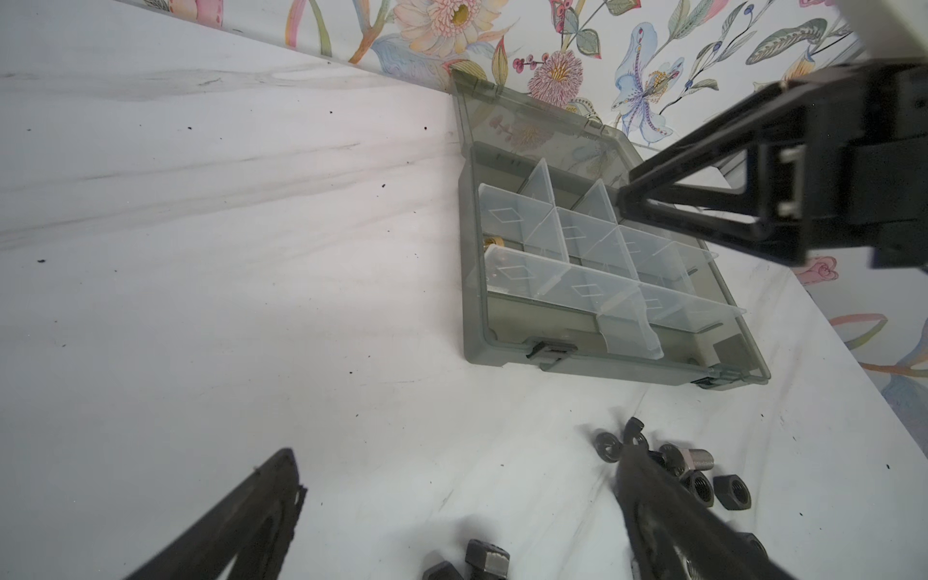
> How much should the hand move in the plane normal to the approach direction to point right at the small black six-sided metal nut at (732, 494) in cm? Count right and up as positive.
[22.0, -17.2]
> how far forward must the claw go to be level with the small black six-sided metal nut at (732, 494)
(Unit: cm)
9.8
